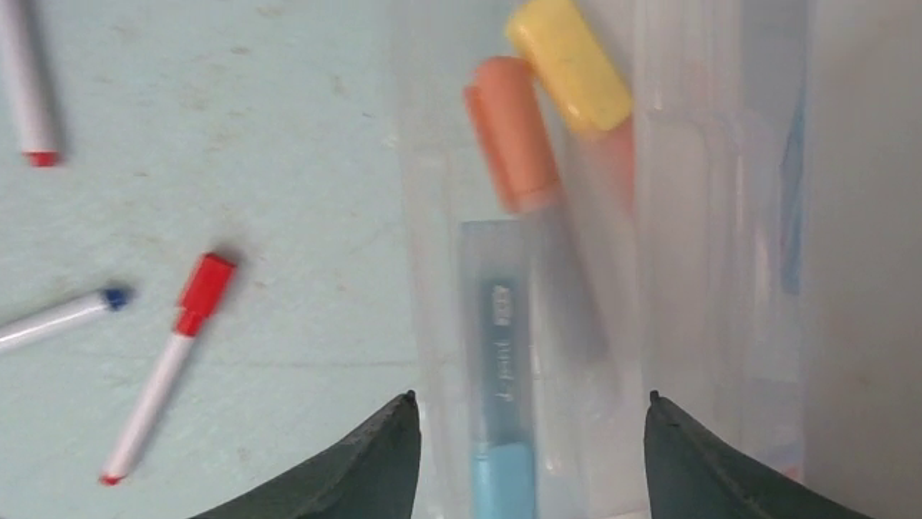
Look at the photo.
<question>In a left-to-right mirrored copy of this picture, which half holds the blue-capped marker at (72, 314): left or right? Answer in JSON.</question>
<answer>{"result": "right"}</answer>
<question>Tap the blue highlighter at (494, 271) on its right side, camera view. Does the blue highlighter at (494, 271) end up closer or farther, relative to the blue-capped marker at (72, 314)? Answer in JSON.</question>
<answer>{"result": "closer"}</answer>
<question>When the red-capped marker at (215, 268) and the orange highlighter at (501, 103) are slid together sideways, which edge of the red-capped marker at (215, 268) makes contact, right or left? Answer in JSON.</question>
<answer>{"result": "right"}</answer>
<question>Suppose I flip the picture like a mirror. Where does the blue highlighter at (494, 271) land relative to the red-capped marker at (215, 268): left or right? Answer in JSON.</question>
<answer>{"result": "left"}</answer>
